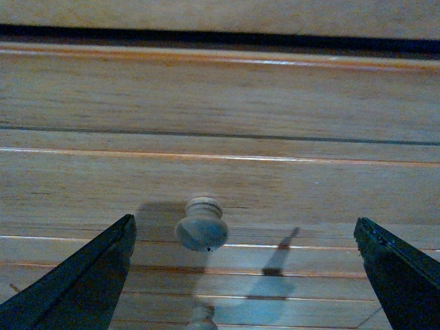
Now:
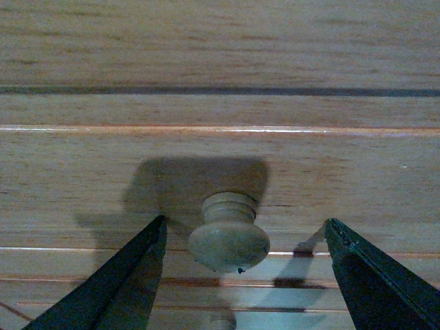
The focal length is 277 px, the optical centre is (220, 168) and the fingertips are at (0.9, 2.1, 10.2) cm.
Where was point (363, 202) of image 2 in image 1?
[296, 206]
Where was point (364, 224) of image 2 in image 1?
[299, 221]
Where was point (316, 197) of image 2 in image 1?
[263, 202]
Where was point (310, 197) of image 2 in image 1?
[259, 201]
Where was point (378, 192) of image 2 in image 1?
[304, 199]
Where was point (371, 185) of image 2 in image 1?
[299, 194]
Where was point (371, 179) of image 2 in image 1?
[298, 190]
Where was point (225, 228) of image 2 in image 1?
[198, 219]
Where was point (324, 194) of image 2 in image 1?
[269, 200]
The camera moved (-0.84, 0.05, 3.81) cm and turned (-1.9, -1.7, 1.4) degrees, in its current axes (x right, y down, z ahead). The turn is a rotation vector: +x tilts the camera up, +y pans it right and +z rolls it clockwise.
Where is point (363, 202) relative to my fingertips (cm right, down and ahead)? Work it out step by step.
Match in image 1: (296, 206)
Lens distortion: small
With the camera's turn undone = (296, 206) rotated by (1.9, 1.7, -1.4) degrees = (305, 195)
Parallax in x = 305 - 363 = -58 px
Pixels from centre = 305 - 220 = 85 px
Depth = (focal length * move right - pixels from centre * move ahead) / parallax = (277 * (-0.84) - 85 * 3.81) / (-58) = (-232.68 - 323.85) / (-58) = -556.53 / (-58) = 9.6 cm
Right of the camera = (x - centre x) * depth / focal length = (363 - 220) * 9.6 / 277 = 5.0 cm
Down from the camera = (y - centre y) * depth / focal length = (202 - 168) * 9.6 / 277 = 1.2 cm
From the fingertips = (right, down, depth) - fingertips = (5.0, 1.2, 9.6) - (0.9, 2.1, 10.2) = (4.1, -0.9, -0.6) cm
Is that point where the fingertips would close? maybe
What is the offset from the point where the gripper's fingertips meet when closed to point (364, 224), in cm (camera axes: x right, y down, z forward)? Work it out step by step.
Match in image 1: (299, 221)
Lens distortion: small
With the camera's turn undone = (299, 221) rotated by (1.9, 1.7, -1.4) degrees = (309, 210)
Parallax in x = 309 - 364 = -55 px
Pixels from centre = 309 - 220 = 89 px
Depth = (focal length * move right - pixels from centre * move ahead) / parallax = (277 * (-0.84) - 89 * 3.81) / (-55) = (-232.68 - 339.09) / (-55) = -571.77 / (-55) = 10.4 cm
Right of the camera = (x - centre x) * depth / focal length = (364 - 220) * 10.4 / 277 = 5.4 cm
Down from the camera = (y - centre y) * depth / focal length = (224 - 168) * 10.4 / 277 = 2.1 cm
From the fingertips = (right, down, depth) - fingertips = (5.4, 2.1, 10.4) - (0.9, 2.1, 10.2) = (4.5, 0.0, 0.2) cm
Is that point where the fingertips would close? maybe
